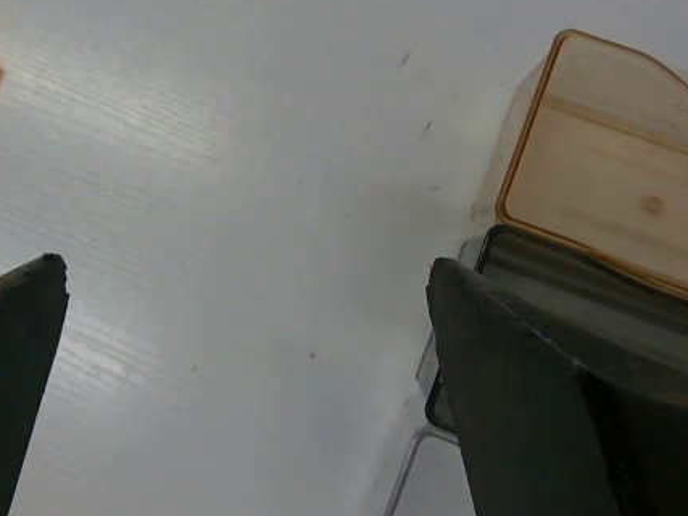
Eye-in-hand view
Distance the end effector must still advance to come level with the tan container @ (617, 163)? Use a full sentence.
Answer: The gripper's remaining advance to be level with the tan container is 122 mm.
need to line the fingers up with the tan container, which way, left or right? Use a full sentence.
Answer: In this image, the tan container sits on the gripper's right.
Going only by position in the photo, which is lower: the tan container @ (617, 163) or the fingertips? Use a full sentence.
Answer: In the photo, the fingertips appear lower than the tan container @ (617, 163).
